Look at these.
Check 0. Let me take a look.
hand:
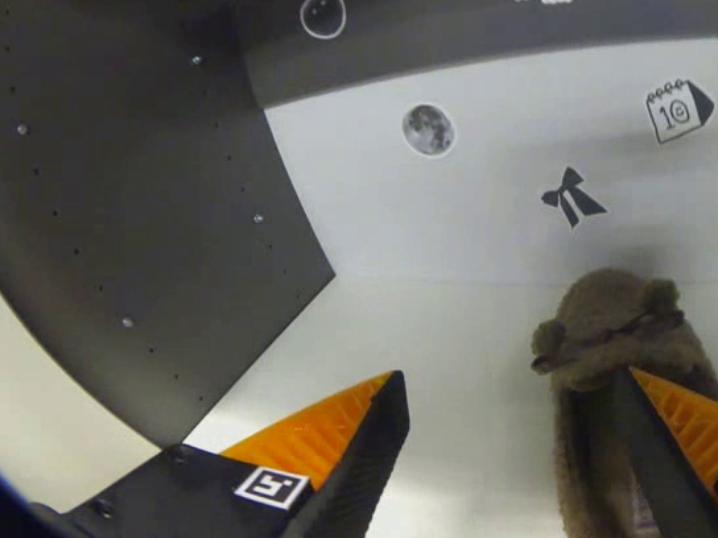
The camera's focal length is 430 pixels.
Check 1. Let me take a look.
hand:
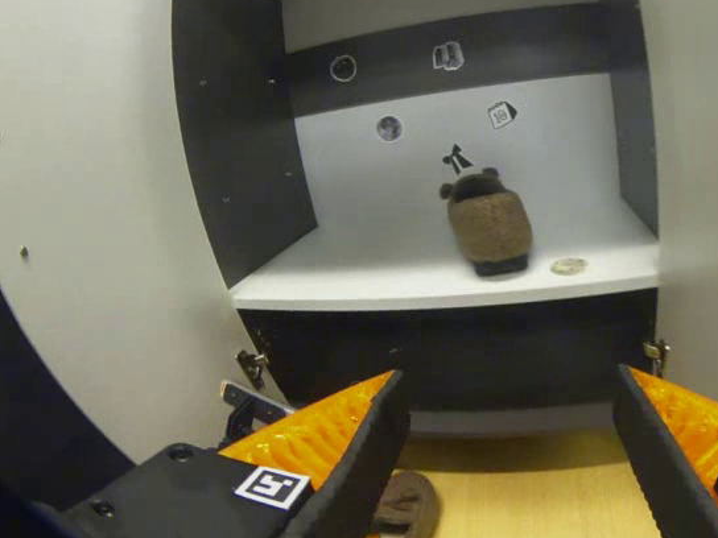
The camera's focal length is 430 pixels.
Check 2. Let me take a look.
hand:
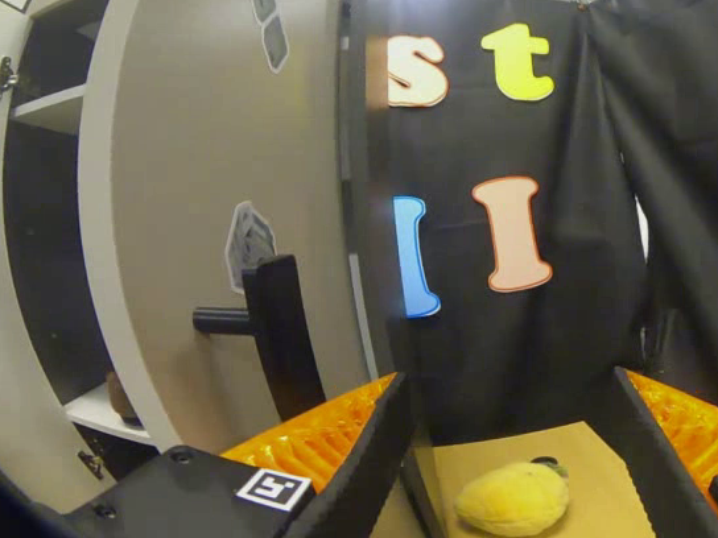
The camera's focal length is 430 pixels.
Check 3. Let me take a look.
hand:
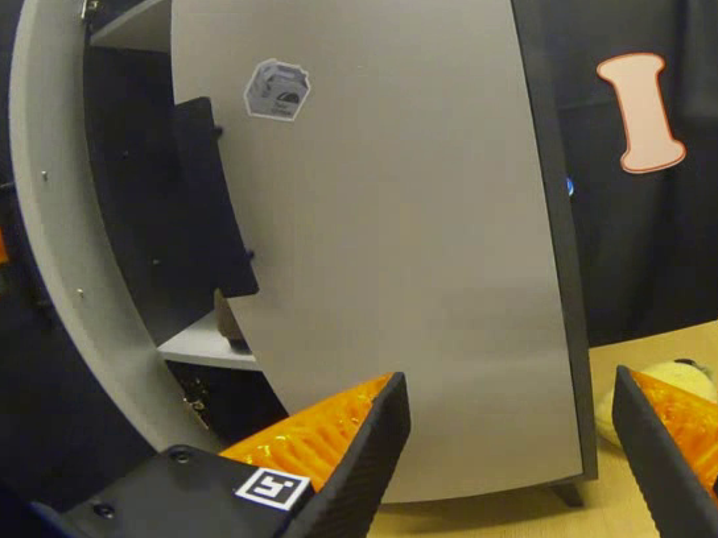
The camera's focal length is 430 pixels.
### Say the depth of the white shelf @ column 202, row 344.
Roughly 50.5 centimetres

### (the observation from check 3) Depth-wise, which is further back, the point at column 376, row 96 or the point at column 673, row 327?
The point at column 673, row 327

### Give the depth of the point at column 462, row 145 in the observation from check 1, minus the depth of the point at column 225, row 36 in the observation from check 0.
27.7 centimetres

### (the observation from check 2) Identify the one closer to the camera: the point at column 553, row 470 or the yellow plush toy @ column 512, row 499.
The yellow plush toy @ column 512, row 499

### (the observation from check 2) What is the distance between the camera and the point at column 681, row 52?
Roughly 57.5 centimetres

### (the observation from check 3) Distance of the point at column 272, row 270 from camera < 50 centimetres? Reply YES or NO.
YES

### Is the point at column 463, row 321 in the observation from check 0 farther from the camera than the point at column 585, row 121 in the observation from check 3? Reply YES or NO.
NO

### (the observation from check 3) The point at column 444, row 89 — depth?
Roughly 23.2 centimetres

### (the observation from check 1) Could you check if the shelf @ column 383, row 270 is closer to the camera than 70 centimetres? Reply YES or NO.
YES

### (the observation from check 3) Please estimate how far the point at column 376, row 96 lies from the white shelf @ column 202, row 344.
Roughly 40.9 centimetres

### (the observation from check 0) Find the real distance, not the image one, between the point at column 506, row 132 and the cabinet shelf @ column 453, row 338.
Roughly 17.8 centimetres

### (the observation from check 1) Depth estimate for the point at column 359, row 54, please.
Roughly 57.0 centimetres

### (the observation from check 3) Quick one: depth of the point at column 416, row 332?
Roughly 30.2 centimetres

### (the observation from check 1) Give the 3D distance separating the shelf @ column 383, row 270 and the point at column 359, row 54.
Roughly 38.2 centimetres

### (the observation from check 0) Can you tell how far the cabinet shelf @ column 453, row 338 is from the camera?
Roughly 31.6 centimetres

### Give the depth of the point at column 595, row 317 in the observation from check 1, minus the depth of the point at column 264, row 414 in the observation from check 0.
22.3 centimetres

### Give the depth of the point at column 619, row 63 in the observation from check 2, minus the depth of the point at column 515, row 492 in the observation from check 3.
32.5 centimetres

